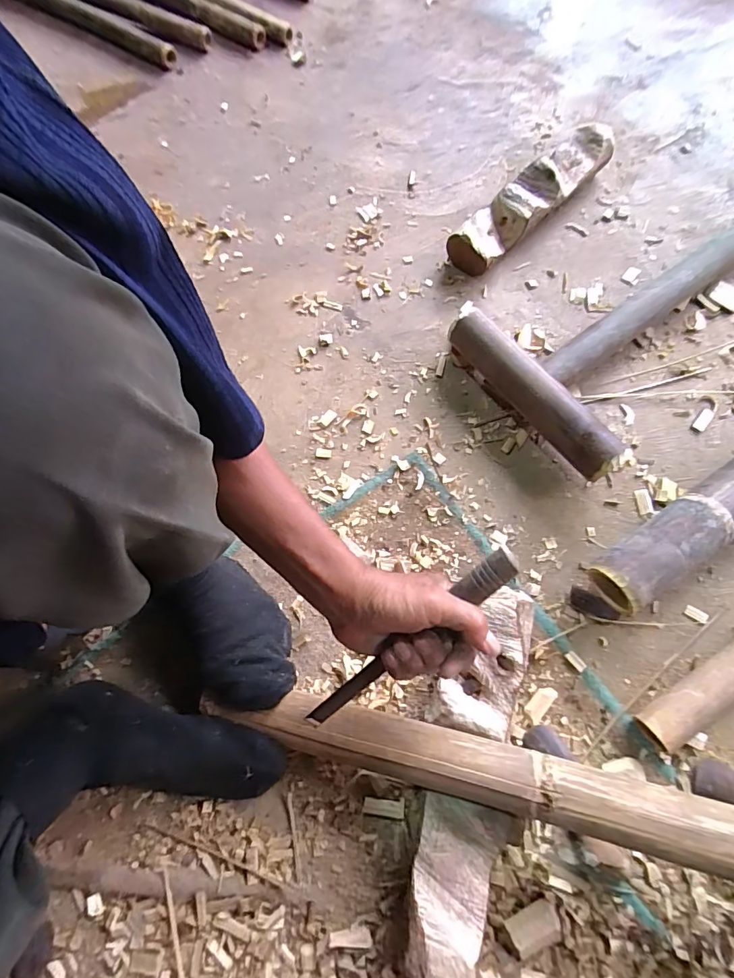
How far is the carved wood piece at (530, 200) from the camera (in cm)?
66.0
